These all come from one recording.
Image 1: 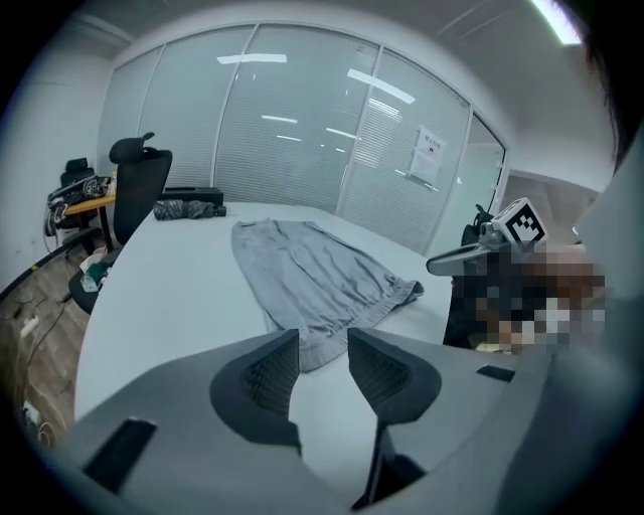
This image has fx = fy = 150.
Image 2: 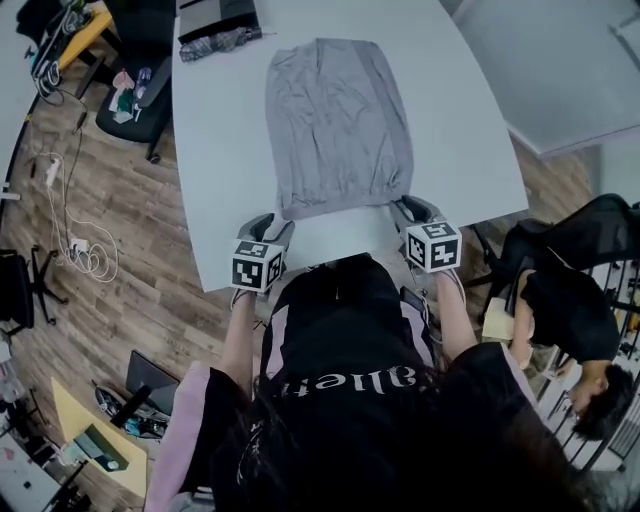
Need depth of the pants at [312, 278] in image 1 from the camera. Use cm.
29.3 centimetres

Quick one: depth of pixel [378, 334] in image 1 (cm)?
9.0 centimetres

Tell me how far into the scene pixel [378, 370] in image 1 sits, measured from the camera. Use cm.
6.8 centimetres

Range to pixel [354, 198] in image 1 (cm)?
121.4 centimetres

